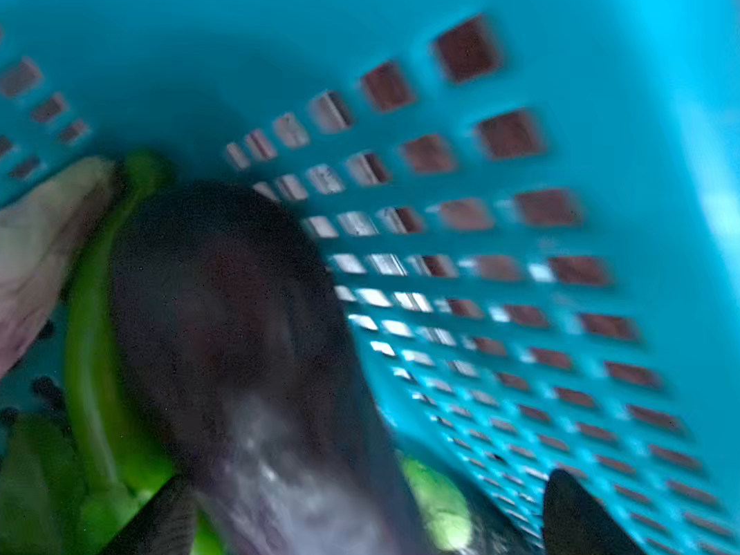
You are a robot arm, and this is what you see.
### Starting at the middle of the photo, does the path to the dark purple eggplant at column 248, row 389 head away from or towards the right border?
away from

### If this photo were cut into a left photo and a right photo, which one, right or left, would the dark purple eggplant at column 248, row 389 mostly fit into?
left

